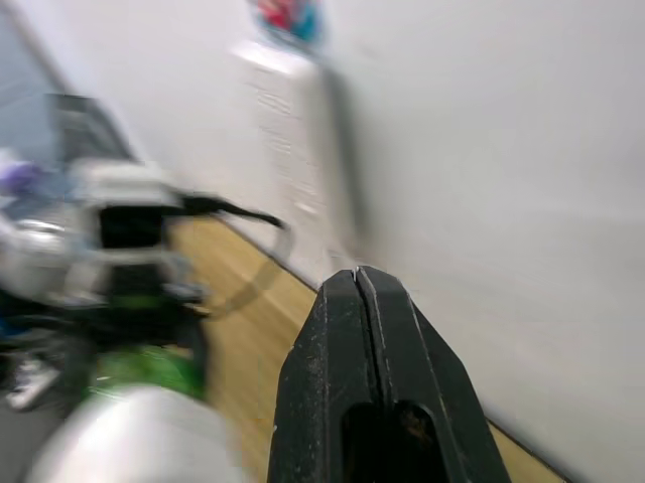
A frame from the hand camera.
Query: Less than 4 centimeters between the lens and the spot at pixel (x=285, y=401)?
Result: no
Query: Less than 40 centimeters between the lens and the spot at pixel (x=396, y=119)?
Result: yes
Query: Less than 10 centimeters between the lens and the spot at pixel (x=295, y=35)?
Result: no
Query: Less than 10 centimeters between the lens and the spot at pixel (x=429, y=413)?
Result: yes
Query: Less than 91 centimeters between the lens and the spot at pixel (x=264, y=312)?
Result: yes
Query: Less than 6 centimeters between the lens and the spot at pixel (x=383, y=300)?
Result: no
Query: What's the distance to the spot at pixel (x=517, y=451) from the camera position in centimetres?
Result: approximately 37.3 centimeters
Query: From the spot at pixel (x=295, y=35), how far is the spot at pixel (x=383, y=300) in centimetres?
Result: approximately 23.7 centimeters
